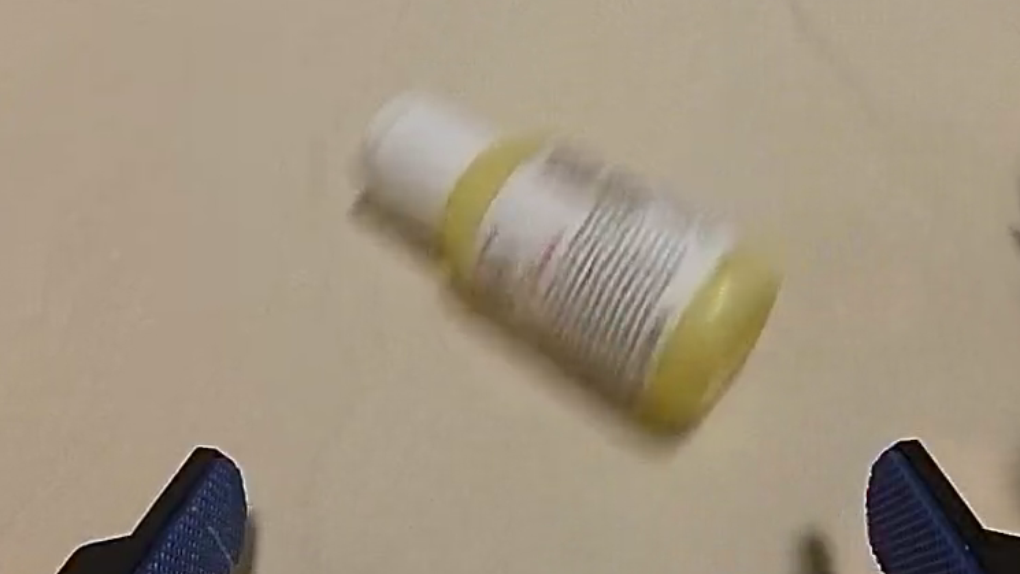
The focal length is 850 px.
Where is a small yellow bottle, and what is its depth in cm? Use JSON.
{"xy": [640, 292], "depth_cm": 13.5}
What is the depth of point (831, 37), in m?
0.212
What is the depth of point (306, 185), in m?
0.168
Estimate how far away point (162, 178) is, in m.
0.167
